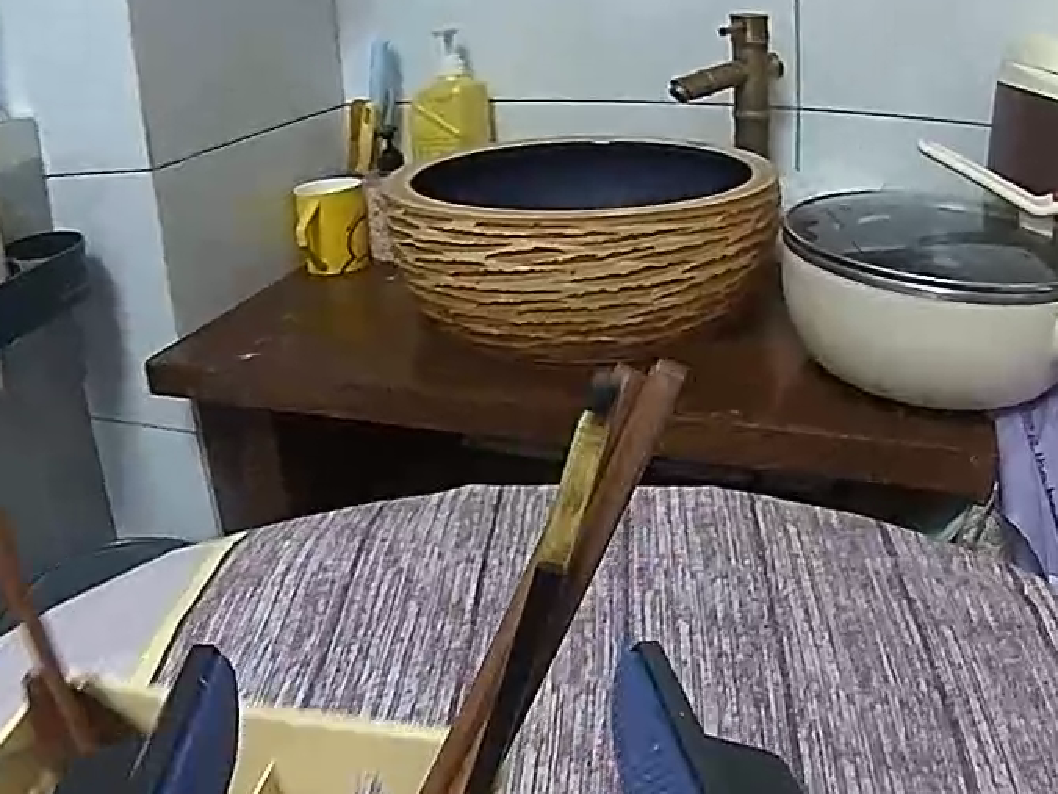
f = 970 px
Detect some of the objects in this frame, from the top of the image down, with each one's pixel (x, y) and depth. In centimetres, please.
1. bronze faucet: [752, 71], 94.4 cm
2. yellow soap bottle: [453, 111], 113.1 cm
3. yellow mug: [331, 218], 113.6 cm
4. brown woven basin: [590, 249], 76.0 cm

